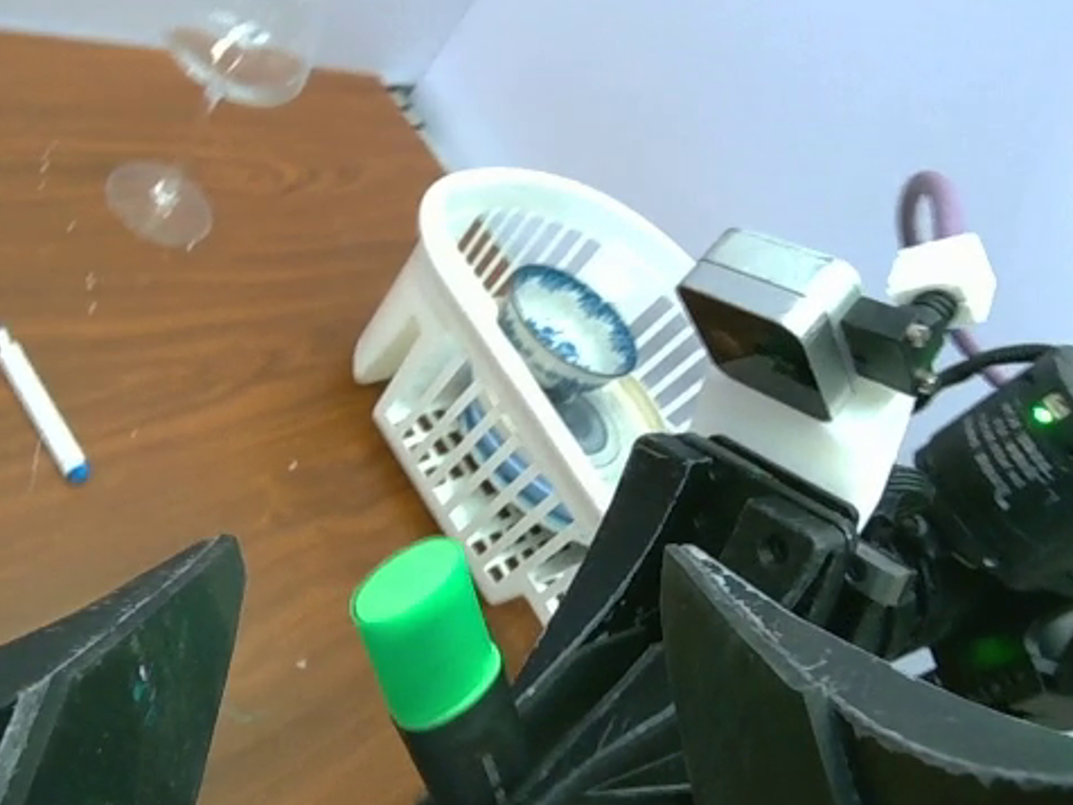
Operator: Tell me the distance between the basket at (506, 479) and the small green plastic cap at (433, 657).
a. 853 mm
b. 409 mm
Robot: b
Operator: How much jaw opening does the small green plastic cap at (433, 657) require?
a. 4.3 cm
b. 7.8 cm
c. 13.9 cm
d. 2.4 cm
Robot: d
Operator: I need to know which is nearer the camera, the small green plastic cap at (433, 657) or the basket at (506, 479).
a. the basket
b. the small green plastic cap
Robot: b
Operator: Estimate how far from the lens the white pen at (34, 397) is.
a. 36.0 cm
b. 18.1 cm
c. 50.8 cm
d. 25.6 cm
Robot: c
